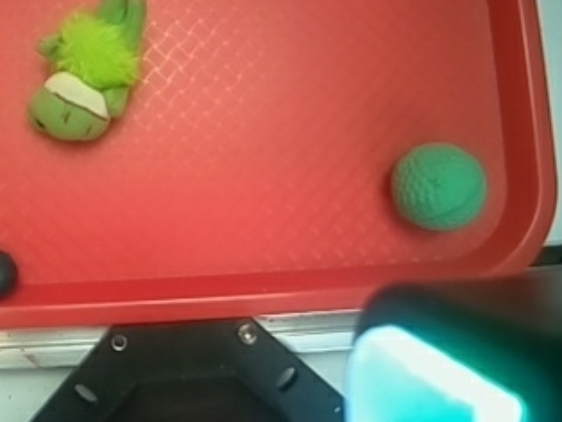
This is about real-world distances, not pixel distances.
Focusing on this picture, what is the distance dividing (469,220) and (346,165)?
6.2cm

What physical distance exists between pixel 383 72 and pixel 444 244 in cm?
9.3

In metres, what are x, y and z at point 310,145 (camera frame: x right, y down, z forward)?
(0.015, -0.033, 0.309)

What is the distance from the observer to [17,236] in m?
0.273

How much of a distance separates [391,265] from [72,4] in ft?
0.685

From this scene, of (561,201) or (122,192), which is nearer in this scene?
(122,192)

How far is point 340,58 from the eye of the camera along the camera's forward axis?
31.4 cm

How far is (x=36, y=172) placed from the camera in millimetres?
275

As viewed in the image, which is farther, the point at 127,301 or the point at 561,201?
the point at 561,201

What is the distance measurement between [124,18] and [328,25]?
0.108 m

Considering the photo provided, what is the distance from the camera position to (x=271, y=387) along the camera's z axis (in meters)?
0.277

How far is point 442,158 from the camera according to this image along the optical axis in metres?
0.293

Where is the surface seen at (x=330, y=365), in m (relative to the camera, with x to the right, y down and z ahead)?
(0.024, 0.077, 0.310)

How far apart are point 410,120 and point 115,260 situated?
0.167m

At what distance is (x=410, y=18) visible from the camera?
0.324 metres

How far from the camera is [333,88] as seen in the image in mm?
313

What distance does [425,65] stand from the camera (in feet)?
1.068

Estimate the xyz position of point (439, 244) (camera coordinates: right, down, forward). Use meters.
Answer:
(0.080, 0.017, 0.325)

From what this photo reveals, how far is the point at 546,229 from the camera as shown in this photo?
324 millimetres

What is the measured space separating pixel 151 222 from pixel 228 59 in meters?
0.092
